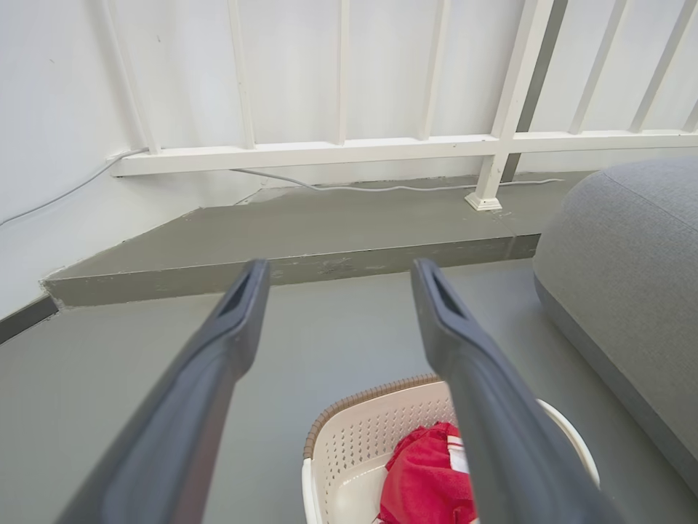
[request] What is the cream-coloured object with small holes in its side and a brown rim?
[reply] It is a plastic basket.
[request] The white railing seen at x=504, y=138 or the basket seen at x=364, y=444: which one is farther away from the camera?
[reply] the white railing
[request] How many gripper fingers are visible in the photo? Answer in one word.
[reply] Two
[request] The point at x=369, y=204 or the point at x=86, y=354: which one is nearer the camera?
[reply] the point at x=86, y=354
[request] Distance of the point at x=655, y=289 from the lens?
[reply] 18.2 inches
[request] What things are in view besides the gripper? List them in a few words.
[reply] Basket, red cloth, railing, cable, grey cushioned furniture
